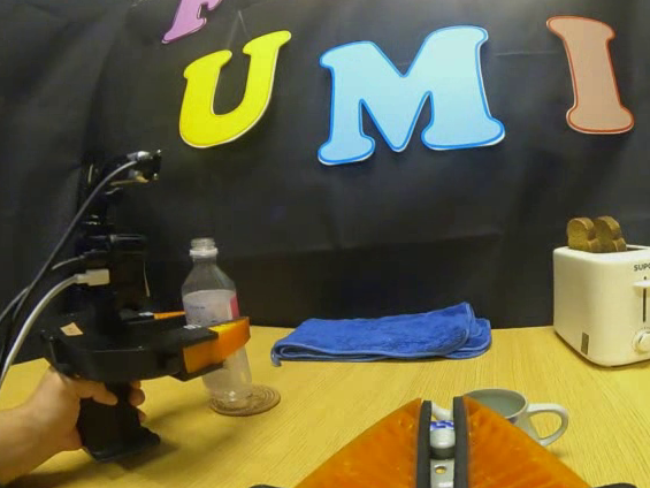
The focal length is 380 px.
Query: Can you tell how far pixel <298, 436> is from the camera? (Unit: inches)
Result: 12.7 inches
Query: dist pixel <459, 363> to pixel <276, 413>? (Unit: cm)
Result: 25.8 centimeters
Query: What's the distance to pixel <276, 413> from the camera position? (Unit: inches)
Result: 14.9 inches
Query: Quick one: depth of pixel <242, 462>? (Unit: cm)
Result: 27.9 centimeters
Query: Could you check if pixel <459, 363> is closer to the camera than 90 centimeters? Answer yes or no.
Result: Yes
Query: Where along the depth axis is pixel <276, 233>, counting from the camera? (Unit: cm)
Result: 72.5 centimeters
